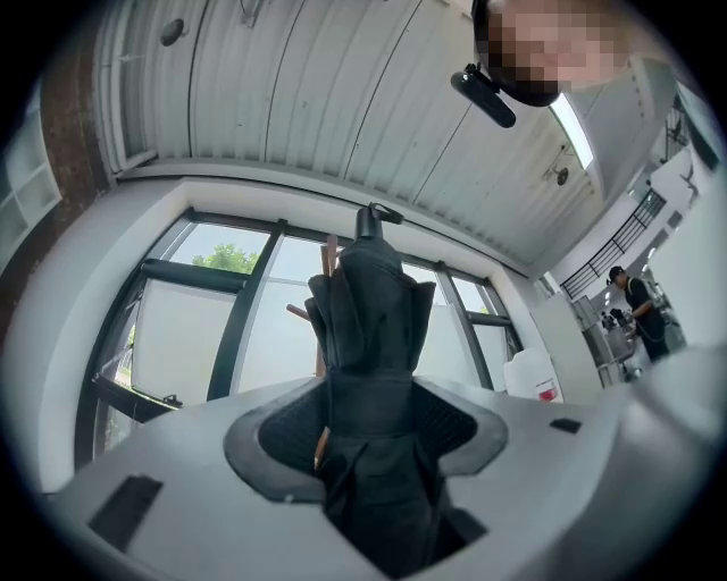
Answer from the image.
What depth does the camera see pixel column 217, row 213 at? Approximately 1162 millimetres
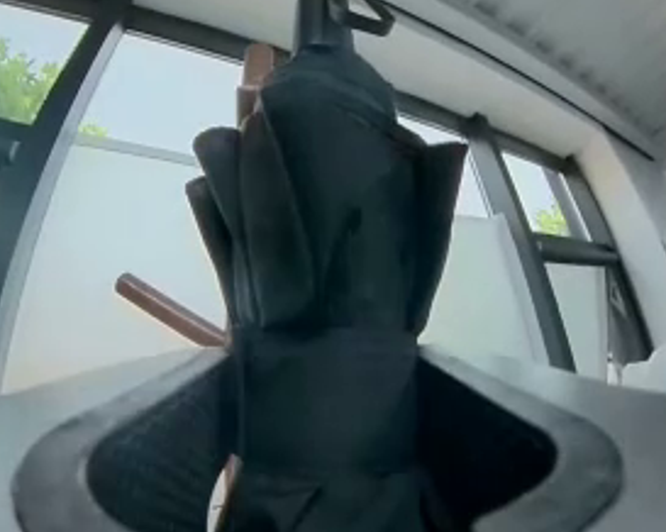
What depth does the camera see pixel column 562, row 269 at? Approximately 1644 millimetres
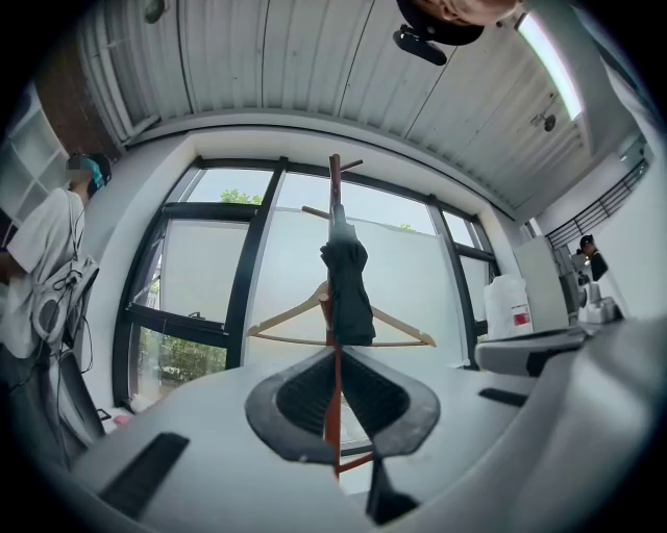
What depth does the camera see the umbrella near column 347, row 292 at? Approximately 255 millimetres
